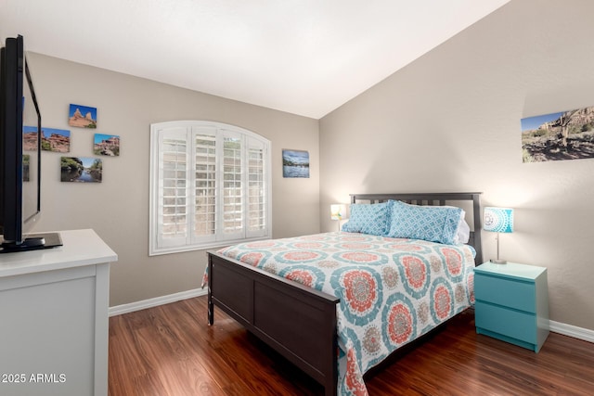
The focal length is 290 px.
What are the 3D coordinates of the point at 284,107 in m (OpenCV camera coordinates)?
(-0.19, -1.35, 4.32)

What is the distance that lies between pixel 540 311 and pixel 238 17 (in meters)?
3.47

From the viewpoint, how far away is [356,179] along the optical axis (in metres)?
4.33

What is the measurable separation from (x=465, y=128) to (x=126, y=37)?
3445 millimetres

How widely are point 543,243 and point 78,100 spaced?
458cm

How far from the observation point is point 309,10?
2562 millimetres

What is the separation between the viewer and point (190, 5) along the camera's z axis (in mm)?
2309

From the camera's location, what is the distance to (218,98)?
3.74 meters

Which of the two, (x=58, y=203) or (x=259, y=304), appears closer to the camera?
(x=259, y=304)

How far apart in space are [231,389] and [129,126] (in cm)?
271

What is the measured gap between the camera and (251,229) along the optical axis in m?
4.03

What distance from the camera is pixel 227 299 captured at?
2.52 metres

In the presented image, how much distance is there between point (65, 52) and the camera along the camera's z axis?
8.75 feet

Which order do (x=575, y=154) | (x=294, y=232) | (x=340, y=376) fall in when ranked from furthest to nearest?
1. (x=294, y=232)
2. (x=575, y=154)
3. (x=340, y=376)

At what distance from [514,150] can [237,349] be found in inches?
122

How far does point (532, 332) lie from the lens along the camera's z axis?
2213 mm

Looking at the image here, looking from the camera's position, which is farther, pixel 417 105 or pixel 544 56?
pixel 417 105

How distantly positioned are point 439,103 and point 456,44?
635 millimetres

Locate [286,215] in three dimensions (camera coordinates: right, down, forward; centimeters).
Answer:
(-16, 27, 446)

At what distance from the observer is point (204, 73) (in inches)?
127

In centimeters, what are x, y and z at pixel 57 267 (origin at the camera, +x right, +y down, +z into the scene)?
(-75, 22, 91)

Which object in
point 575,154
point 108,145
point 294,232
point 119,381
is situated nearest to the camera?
point 119,381

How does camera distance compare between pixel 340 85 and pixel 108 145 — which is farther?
pixel 340 85
